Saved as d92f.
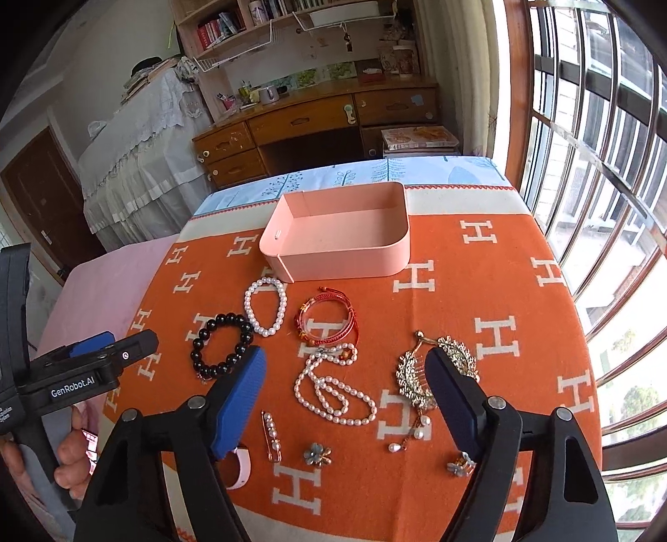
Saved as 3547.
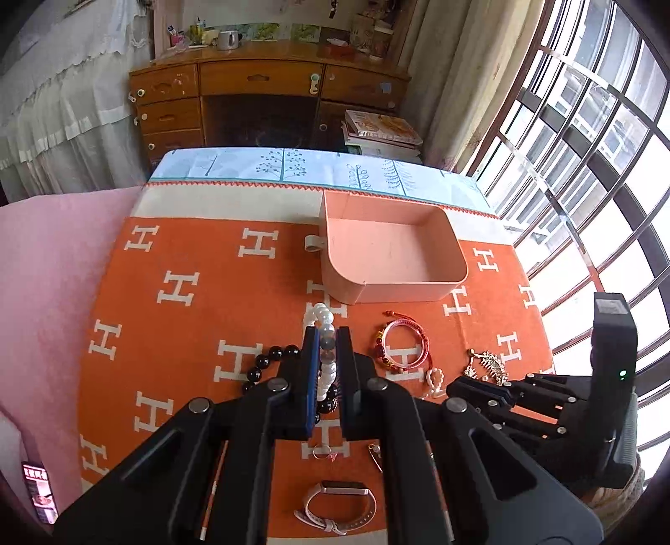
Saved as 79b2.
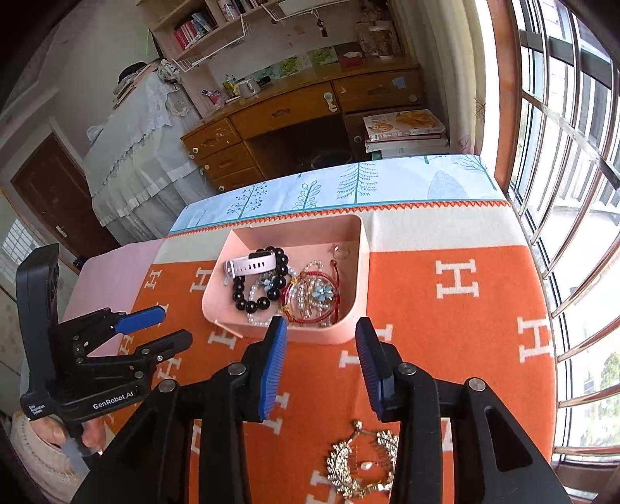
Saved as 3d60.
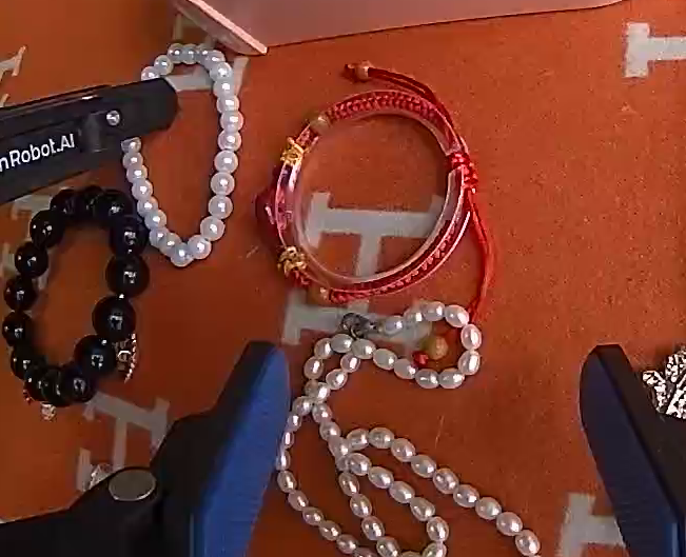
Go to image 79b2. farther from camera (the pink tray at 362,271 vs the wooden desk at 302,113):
The wooden desk
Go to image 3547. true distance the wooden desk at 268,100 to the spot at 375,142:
22 inches
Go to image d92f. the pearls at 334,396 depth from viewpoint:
8 inches
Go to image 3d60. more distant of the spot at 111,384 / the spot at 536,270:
The spot at 111,384
